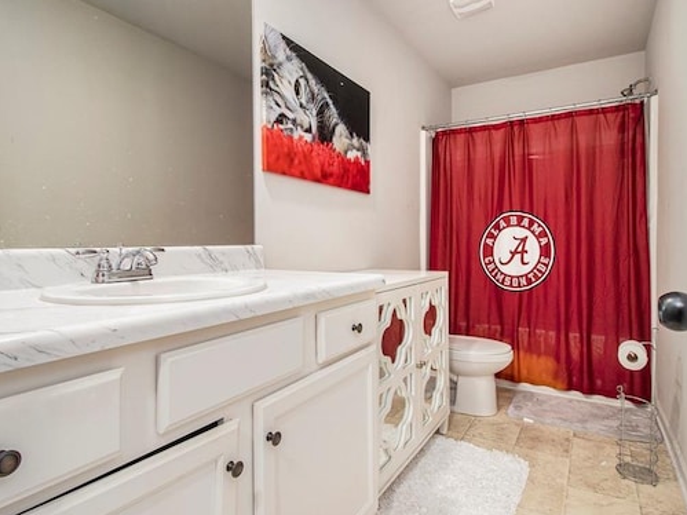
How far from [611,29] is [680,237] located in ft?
5.16

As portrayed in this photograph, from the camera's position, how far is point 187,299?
0.76 meters

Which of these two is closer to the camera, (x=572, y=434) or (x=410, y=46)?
(x=572, y=434)

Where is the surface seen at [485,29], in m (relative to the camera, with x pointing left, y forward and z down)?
(-0.88, 2.49, -1.41)

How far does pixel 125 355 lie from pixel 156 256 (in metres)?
0.63

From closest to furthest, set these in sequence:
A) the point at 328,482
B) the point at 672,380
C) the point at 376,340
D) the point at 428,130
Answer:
the point at 328,482 < the point at 376,340 < the point at 672,380 < the point at 428,130

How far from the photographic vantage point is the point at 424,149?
9.36 feet

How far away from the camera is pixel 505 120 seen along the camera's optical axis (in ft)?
8.55

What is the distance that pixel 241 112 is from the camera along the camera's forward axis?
149 centimetres

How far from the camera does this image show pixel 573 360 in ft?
8.08

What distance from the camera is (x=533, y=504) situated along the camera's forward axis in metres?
1.48

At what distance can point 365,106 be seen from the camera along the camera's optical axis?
2.16m

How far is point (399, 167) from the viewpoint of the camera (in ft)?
8.56

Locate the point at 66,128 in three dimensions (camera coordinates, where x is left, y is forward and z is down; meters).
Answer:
(0.70, 1.03, -0.32)

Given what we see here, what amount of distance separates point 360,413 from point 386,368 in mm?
322

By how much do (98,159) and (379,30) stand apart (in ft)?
6.09

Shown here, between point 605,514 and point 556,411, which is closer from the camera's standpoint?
point 605,514

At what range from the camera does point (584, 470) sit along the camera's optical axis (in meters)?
1.71

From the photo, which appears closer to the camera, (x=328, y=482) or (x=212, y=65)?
(x=328, y=482)

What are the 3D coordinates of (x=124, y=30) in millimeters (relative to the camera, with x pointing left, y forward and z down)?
(625, 1172, -648)

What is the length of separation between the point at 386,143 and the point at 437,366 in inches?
52.4

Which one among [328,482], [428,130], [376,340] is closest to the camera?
[328,482]

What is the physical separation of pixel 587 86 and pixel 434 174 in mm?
1299
